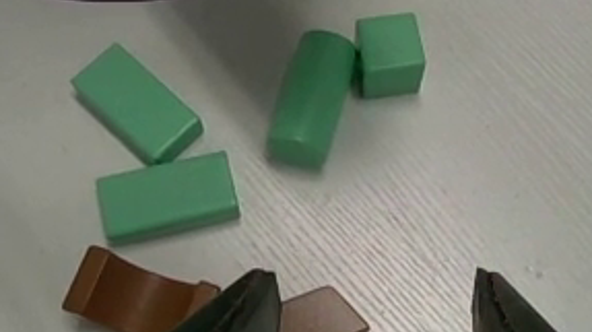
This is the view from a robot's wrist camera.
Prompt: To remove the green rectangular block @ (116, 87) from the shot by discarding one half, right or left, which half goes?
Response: left

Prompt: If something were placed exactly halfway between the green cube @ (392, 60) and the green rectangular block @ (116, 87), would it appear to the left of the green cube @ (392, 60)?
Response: yes

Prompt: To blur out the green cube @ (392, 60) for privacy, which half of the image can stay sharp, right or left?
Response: left

